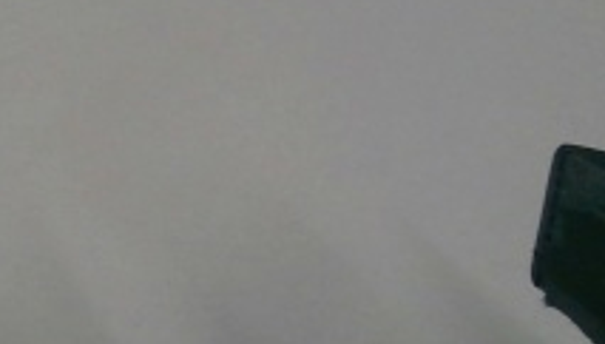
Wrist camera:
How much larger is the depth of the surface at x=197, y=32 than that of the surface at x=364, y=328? approx. 78 mm
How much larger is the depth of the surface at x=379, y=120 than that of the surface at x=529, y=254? approx. 31 mm
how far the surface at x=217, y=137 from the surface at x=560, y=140 approx. 107 mm
